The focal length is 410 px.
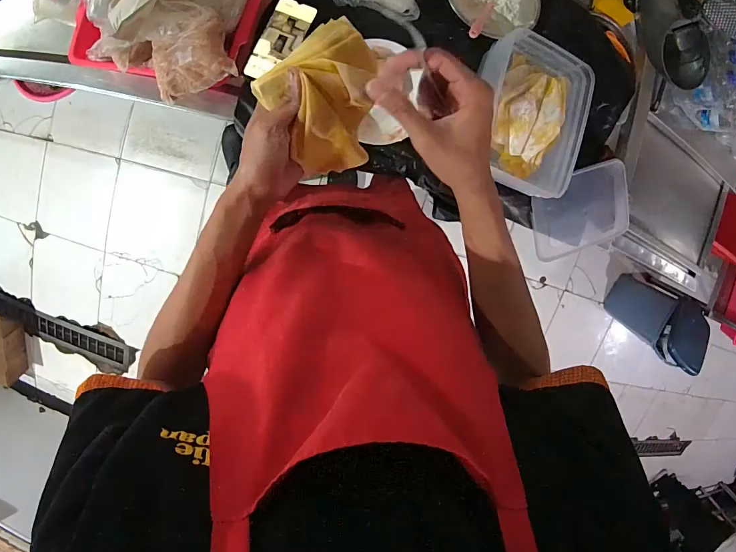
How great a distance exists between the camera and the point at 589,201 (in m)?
0.722

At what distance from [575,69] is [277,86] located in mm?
521

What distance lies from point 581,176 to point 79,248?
1785 mm

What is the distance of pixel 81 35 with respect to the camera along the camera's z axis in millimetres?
451

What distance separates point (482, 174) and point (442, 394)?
7.65 inches

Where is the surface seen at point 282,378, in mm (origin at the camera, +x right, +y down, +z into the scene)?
(-57, 69, 268)

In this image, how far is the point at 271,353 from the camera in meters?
0.288

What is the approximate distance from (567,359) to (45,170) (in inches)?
105.31

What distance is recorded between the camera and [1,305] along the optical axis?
142.8cm

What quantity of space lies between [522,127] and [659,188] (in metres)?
0.616

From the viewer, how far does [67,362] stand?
1.532 m

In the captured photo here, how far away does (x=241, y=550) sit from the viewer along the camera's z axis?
16.6 cm

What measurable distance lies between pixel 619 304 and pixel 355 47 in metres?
2.027

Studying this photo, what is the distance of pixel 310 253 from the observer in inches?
15.19

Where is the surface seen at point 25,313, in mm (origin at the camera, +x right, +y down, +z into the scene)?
(-1616, 199, 1447)

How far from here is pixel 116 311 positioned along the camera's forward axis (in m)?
1.514

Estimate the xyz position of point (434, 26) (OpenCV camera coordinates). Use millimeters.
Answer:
(121, -429, 614)

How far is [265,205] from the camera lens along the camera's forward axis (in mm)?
389
